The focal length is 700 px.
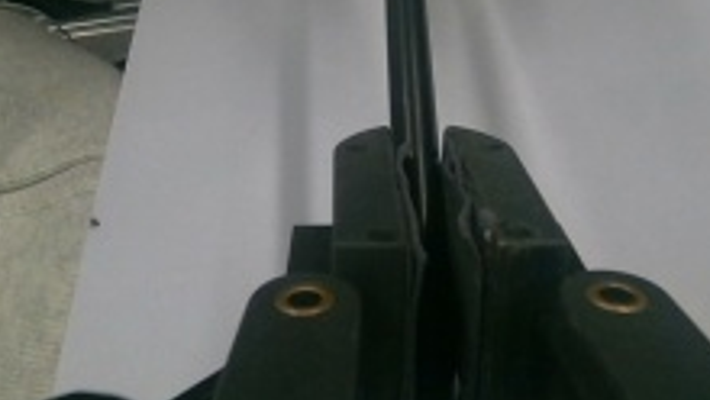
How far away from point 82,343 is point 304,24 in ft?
0.396

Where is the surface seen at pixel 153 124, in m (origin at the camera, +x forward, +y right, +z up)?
(0.212, -0.061, 0.023)

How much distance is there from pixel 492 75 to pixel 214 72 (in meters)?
0.087

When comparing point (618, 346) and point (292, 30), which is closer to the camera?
point (618, 346)

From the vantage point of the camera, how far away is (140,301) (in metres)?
0.175

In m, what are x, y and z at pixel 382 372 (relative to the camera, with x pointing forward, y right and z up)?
(0.078, 0.003, -0.019)

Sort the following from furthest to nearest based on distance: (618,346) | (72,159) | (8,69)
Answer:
(8,69) → (72,159) → (618,346)

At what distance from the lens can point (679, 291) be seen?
0.158 metres

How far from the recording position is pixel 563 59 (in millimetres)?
206

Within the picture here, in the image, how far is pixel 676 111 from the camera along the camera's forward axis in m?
0.188

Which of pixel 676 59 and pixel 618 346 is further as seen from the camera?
pixel 676 59

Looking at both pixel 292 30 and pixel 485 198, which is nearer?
pixel 485 198

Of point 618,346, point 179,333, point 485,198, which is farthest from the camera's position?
point 179,333

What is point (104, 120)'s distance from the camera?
0.278m

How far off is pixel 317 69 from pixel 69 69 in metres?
0.167

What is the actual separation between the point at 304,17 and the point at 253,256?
9.4cm

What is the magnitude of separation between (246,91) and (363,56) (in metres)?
0.038

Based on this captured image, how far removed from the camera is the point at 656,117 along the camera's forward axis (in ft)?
0.616

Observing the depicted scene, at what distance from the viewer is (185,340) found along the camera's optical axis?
0.547 ft

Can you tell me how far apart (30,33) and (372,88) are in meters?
0.232

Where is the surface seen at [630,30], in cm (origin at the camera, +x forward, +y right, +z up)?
(20.9, 8.4, 5.2)

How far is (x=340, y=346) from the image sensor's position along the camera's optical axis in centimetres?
6.4

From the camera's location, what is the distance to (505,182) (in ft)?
0.291
